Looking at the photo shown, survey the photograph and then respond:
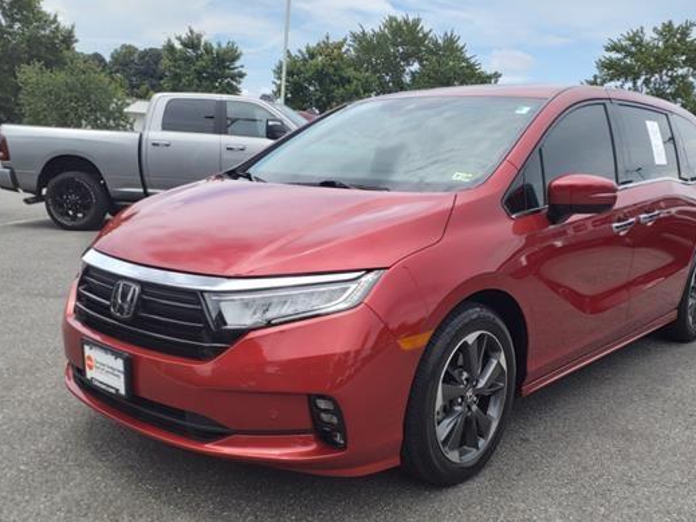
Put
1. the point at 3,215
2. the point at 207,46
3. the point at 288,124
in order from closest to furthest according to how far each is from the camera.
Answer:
the point at 288,124 < the point at 3,215 < the point at 207,46

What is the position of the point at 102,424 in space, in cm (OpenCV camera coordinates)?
(-113, 75, 315)

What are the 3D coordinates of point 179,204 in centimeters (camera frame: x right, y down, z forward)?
(-73, -24, 297)

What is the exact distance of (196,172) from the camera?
9021 mm

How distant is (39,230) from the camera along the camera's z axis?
366 inches

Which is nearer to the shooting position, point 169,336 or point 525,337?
point 169,336

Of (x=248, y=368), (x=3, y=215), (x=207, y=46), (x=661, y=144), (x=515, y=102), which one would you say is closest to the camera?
(x=248, y=368)

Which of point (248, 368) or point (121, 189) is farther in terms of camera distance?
point (121, 189)

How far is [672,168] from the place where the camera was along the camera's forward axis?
423cm

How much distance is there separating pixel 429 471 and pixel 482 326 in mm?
578

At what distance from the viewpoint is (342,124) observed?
3.80 metres

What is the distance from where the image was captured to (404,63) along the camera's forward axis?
201 ft

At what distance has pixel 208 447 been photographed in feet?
7.56

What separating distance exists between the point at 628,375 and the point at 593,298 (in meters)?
0.97

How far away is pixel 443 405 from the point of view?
253cm

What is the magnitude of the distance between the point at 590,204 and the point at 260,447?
1710 millimetres

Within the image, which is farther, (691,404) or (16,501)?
(691,404)

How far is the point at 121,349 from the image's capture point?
8.00 ft

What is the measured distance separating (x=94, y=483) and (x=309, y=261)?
4.15 feet

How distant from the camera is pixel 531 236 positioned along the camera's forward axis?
2832 millimetres

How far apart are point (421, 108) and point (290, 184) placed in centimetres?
90

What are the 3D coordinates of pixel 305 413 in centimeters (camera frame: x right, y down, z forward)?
(-14, 50, 221)

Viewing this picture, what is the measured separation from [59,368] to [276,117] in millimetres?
5824
